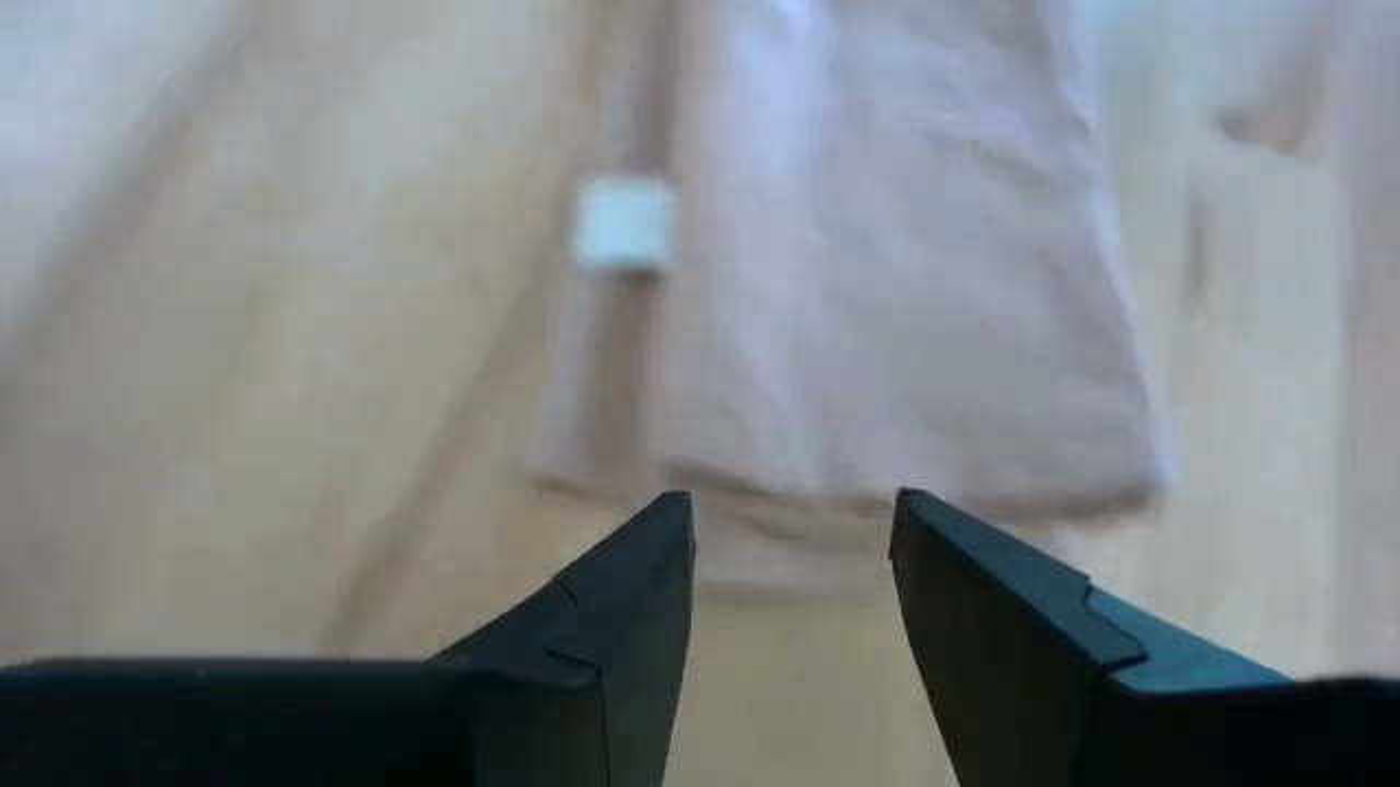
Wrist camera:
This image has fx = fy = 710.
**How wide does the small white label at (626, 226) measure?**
It's about 2.5 cm across.

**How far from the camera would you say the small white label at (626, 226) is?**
Looks like 18.5 cm.

